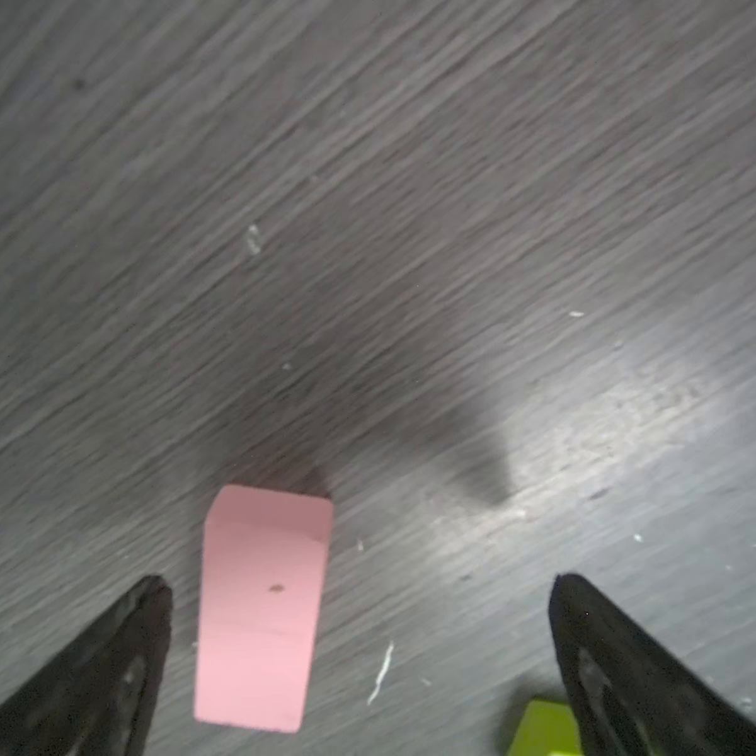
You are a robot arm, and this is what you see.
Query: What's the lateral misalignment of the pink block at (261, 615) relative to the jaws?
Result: 2.1 cm left.
